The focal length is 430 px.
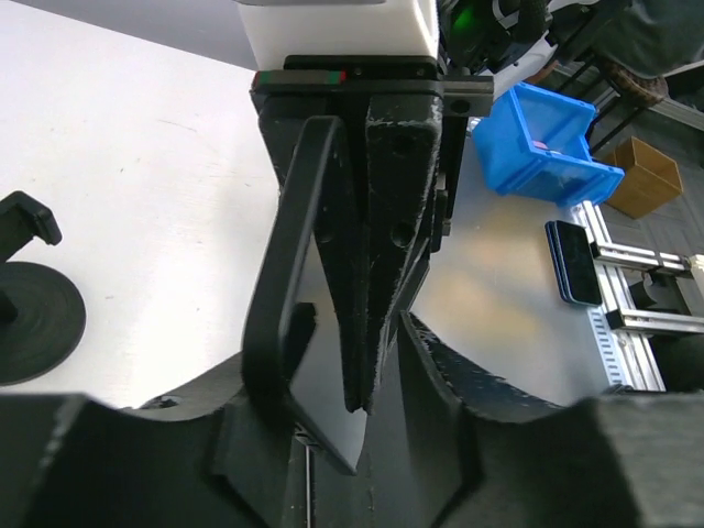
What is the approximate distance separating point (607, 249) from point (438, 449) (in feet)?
2.677

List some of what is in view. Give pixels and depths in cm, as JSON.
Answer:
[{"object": "phone stand", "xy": [31, 319], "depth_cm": 37.4}, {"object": "blue bin", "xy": [550, 138], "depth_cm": 81.1}, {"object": "cardboard box", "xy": [644, 176], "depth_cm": 239.4}, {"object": "dark slab", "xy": [572, 262], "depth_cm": 70.5}]

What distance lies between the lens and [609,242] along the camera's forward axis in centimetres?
78.7

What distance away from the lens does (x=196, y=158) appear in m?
0.527

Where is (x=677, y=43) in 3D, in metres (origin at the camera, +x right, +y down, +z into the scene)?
(1.117, -0.788, 1.481)

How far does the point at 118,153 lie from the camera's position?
1.602ft

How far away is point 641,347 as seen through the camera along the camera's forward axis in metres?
0.712

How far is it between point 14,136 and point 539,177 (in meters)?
0.704

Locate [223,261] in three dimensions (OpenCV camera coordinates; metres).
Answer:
(-0.147, -0.011, 0.483)

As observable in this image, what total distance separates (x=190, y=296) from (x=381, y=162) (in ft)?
1.212

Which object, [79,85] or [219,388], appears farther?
[79,85]

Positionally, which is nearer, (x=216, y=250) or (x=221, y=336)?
(x=221, y=336)

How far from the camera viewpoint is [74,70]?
512 millimetres

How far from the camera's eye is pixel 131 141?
502 millimetres

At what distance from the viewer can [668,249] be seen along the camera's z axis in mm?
2649

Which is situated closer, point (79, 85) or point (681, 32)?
point (79, 85)

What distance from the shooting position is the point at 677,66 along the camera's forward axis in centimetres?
156.8

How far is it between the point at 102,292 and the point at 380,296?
0.362 m
